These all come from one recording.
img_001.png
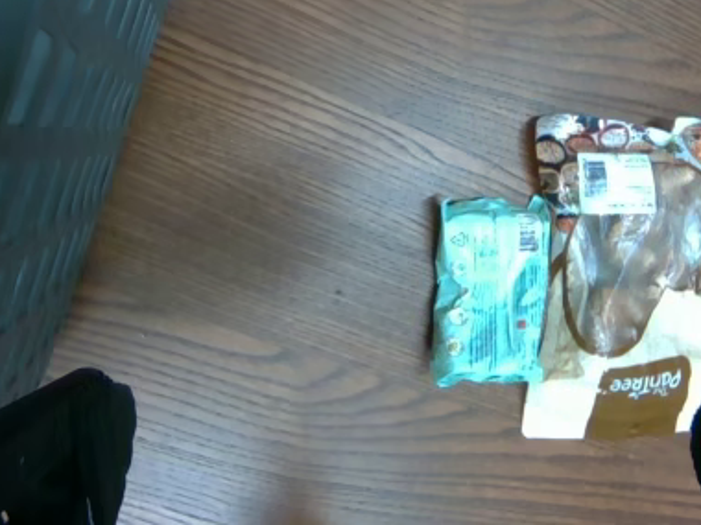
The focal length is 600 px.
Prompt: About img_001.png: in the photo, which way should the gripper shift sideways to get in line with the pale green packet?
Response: Right.

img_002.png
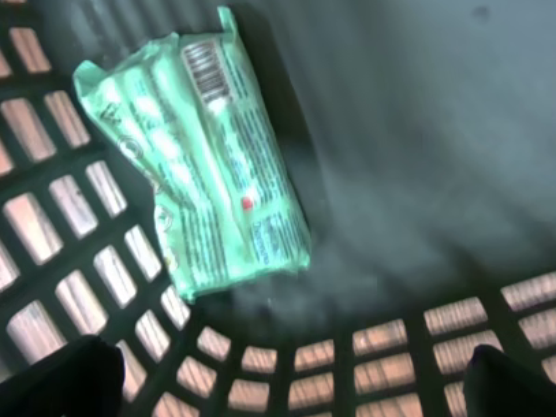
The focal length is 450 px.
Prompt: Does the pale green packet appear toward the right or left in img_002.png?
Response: Left.

